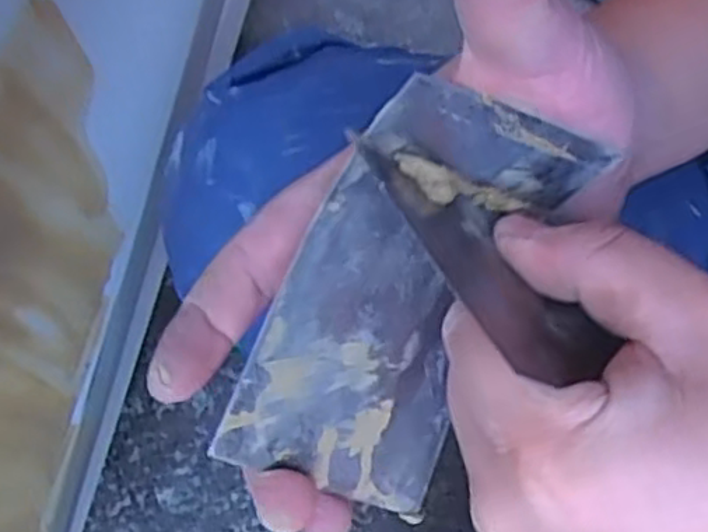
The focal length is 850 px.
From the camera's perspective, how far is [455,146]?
0.232m

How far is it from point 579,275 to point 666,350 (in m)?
0.028

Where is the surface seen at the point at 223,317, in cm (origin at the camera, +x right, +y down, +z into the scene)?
(-3.6, 1.4, 23.9)

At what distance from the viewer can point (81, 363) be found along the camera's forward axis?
0.463 m

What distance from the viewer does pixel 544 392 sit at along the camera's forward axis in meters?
0.186

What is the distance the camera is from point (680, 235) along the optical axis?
36.3 centimetres

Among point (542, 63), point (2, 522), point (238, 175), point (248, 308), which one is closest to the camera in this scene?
point (542, 63)

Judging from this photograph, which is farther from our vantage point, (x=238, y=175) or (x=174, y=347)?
(x=238, y=175)

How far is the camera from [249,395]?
0.220 m

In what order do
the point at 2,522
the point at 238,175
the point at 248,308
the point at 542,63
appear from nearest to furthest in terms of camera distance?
the point at 542,63
the point at 248,308
the point at 238,175
the point at 2,522

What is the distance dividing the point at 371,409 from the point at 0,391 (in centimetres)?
23.6

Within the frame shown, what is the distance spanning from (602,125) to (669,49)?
0.229 feet

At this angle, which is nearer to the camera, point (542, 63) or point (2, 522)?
point (542, 63)

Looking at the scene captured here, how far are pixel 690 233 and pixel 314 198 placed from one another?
0.203 meters

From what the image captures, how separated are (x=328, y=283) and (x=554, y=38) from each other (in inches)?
3.39

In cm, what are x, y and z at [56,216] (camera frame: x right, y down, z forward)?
(-14.6, -2.5, 43.1)

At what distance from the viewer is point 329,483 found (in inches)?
9.38

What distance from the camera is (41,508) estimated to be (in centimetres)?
43.8

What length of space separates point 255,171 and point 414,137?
0.500 feet

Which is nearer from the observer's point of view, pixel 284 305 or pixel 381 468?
pixel 284 305

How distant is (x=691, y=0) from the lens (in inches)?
11.84

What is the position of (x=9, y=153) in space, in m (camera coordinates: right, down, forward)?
(-0.153, -0.050, 0.390)

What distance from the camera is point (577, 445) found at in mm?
181
